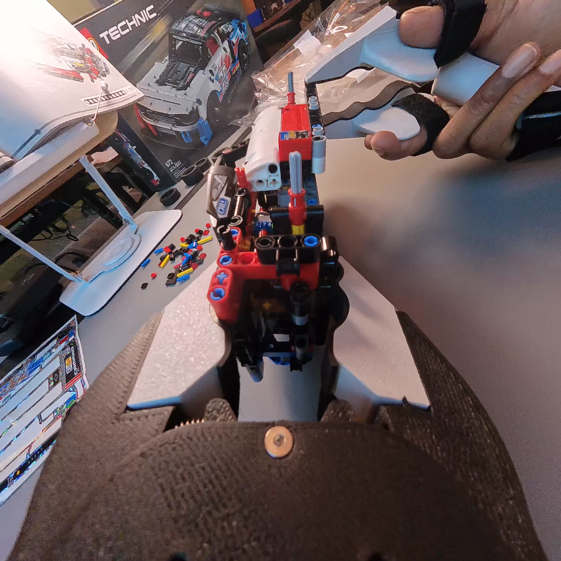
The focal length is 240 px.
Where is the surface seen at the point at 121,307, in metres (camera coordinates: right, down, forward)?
(-0.216, 0.037, 0.320)

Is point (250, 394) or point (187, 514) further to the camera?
point (250, 394)

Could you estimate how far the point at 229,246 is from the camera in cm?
9.5

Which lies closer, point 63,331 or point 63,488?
point 63,488

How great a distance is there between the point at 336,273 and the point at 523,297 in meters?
0.14

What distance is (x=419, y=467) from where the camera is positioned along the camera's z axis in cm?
4.7

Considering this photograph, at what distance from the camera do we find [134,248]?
1.324 feet

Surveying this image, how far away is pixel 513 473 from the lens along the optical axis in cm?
4.9

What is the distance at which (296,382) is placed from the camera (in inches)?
6.62

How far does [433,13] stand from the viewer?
13.8 cm

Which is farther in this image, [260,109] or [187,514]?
[260,109]

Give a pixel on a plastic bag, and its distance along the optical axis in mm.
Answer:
(318, 39), 498 mm

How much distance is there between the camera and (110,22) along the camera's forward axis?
1.290 feet

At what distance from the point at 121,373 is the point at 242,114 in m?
0.70

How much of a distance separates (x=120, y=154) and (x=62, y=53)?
173mm

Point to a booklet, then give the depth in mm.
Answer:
(54, 69), 316 mm

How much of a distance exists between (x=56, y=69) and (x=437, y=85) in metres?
0.47

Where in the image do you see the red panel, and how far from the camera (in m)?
[296,131], 0.123 m

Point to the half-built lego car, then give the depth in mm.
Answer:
[282,242], 88 mm

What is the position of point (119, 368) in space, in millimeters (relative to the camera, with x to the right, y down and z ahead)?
(-48, 26, 69)

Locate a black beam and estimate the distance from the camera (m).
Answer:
(311, 93), 0.157 m

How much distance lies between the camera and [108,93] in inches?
14.33

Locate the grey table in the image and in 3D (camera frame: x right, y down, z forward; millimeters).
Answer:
(440, 242), at (128, -30, 188)
